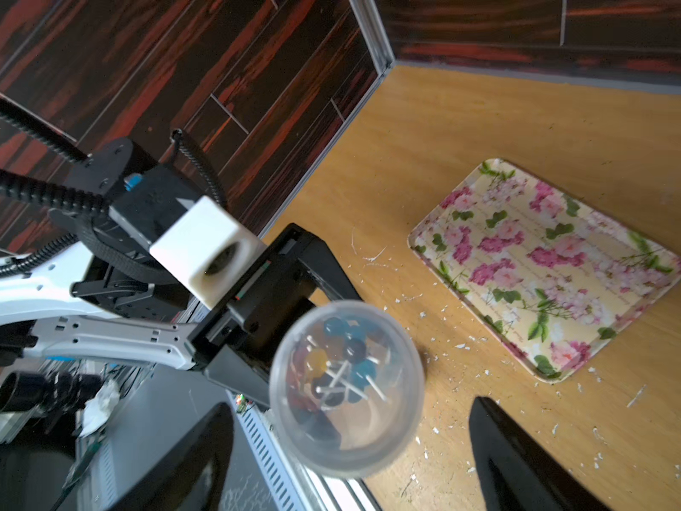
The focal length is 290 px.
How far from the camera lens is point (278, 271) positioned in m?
0.181

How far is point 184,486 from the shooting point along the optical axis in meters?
0.072

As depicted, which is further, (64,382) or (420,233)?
(64,382)

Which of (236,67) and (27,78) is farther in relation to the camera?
(236,67)

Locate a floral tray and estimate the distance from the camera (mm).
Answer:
(551, 265), 400 mm

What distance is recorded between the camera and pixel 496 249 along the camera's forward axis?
0.445 metres

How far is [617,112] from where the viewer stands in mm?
440

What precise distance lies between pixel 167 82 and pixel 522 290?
28.27 inches

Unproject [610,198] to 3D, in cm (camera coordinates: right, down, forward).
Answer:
(38.6, -7.6, 39.8)

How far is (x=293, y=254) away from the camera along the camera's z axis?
18.5cm

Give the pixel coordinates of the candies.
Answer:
[343, 359]

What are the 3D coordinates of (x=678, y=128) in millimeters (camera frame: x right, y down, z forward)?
(477, -166, 390)

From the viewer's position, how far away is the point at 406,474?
0.392m

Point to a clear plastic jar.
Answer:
(345,389)

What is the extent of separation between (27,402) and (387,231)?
3.189 feet

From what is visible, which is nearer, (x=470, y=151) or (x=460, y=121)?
(x=470, y=151)

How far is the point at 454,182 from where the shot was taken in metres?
0.538

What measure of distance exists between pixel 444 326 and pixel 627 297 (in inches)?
8.75

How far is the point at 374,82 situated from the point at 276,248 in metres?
0.788

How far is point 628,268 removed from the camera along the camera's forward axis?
1.165ft
